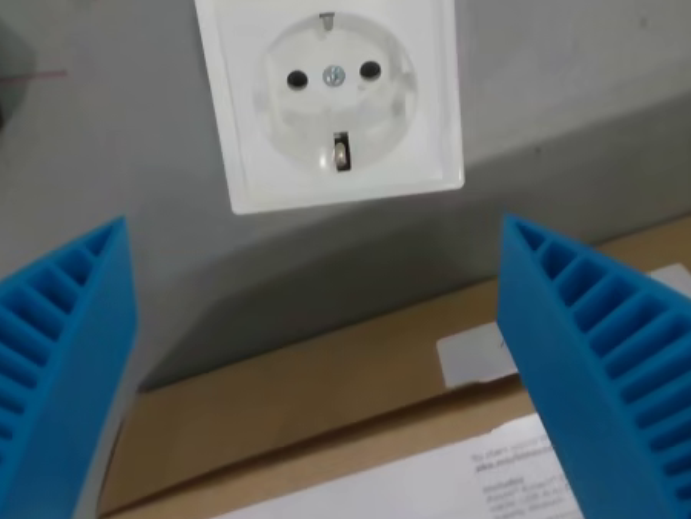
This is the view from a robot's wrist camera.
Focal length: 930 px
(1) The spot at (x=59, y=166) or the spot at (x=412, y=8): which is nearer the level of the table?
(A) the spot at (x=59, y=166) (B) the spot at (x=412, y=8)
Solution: (A)
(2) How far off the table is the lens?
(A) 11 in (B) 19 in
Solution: (A)
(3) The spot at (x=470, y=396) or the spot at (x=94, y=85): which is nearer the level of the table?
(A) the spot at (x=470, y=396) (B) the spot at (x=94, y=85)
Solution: (B)
